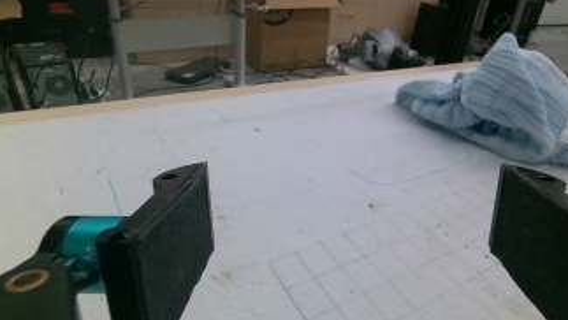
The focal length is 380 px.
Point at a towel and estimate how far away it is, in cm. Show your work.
Pixel: (510, 106)
Edge pixels: (487, 149), (535, 53)
Size in the image = √((535 - 487)² + (149 - 53)²) = 107 px
Physical size ≈ 10.6 cm
Distance = focal length · physical size / size in the image = 380 · 10.6 / 107 = 37.6 cm
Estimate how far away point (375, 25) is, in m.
3.054
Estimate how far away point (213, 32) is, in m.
1.936
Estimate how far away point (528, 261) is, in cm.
8.5
